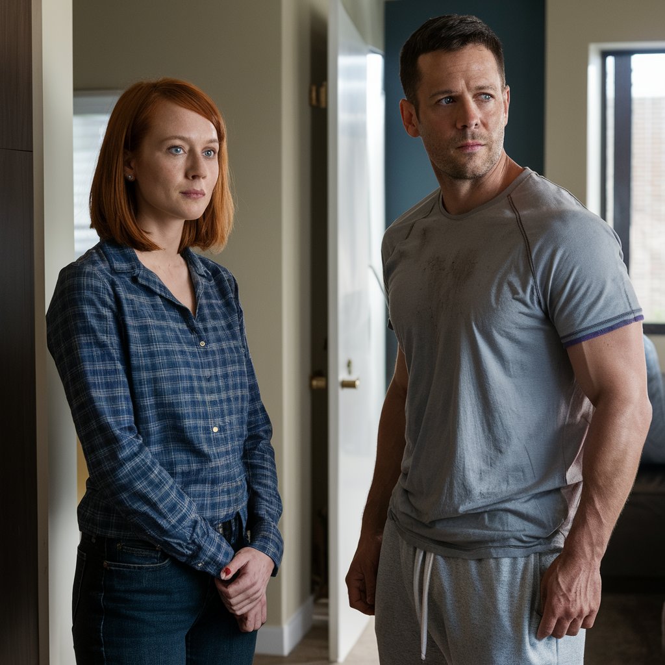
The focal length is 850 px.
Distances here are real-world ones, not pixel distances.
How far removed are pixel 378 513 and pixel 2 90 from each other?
3.30 feet

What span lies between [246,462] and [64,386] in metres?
0.39

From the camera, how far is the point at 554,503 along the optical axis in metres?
1.24

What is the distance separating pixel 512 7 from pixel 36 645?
3.69m

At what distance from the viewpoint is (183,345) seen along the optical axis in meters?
1.39

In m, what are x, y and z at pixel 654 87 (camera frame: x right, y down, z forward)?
(1.69, -1.28, 4.44)

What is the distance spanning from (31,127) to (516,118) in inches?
123

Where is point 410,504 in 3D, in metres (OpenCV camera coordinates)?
(0.13, 0.28, 1.36)

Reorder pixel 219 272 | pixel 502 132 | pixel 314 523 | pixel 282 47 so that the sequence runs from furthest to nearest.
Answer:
pixel 314 523 → pixel 282 47 → pixel 219 272 → pixel 502 132

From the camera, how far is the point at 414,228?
1440mm

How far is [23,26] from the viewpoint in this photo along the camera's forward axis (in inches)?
60.5

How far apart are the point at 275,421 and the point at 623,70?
9.23ft

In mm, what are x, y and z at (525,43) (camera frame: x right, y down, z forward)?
(956, -1436, 4203)

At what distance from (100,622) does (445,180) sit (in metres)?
0.89

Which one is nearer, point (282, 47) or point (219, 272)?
point (219, 272)

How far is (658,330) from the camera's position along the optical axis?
4.44 meters

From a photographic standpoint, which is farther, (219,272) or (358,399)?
(358,399)

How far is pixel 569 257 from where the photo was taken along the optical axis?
1.16 metres

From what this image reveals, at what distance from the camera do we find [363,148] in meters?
3.34

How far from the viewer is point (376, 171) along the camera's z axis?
3.96 meters

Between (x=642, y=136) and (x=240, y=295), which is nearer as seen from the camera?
(x=240, y=295)

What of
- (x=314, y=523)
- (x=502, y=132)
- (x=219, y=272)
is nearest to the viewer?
(x=502, y=132)

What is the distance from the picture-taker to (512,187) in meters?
1.30
